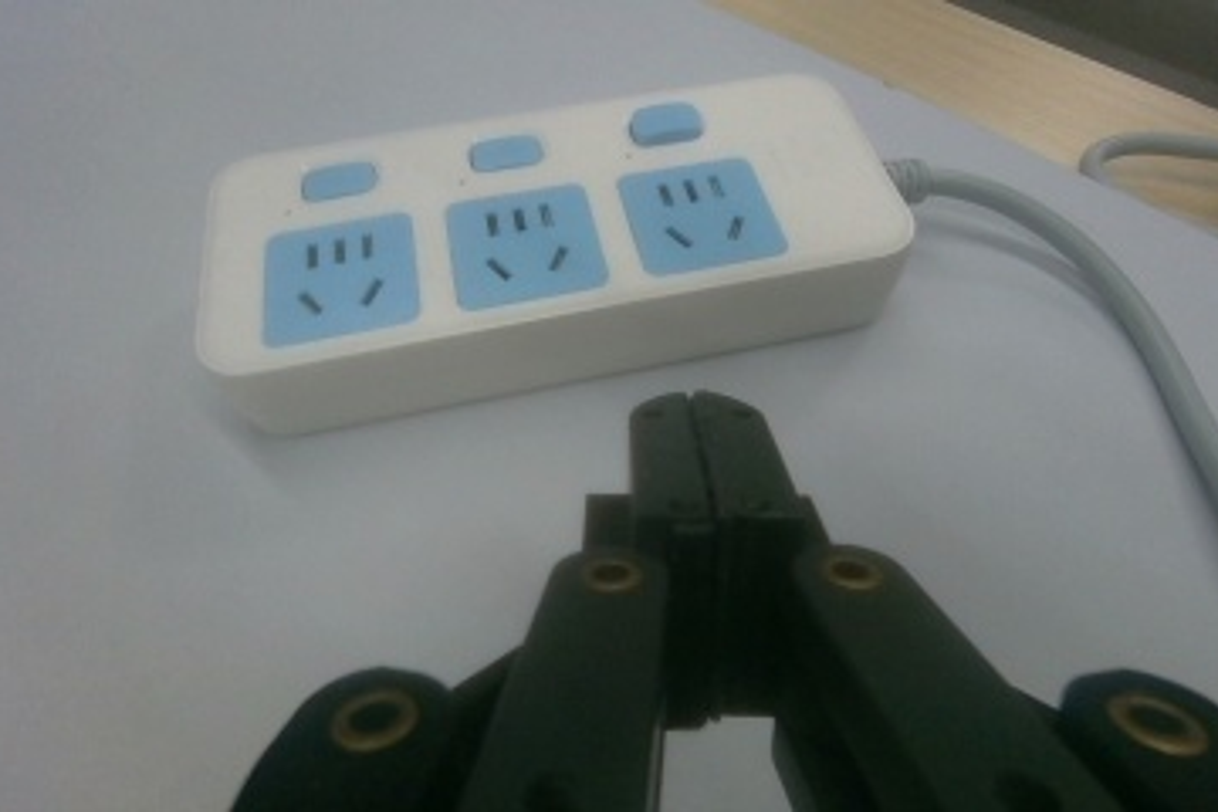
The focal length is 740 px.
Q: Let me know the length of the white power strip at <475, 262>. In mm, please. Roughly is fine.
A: 165
